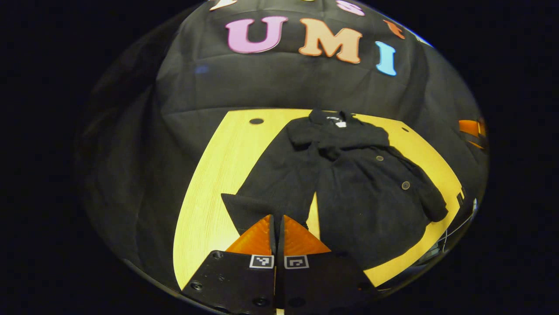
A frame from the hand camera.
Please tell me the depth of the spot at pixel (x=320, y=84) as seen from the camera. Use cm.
56.4 cm
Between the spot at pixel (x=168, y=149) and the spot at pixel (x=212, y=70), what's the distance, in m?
0.524 m
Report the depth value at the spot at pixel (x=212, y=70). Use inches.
19.5 in
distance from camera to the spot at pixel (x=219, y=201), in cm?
21.2 cm
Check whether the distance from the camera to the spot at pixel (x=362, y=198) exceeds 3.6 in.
yes
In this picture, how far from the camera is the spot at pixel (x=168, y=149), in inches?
22.5 in
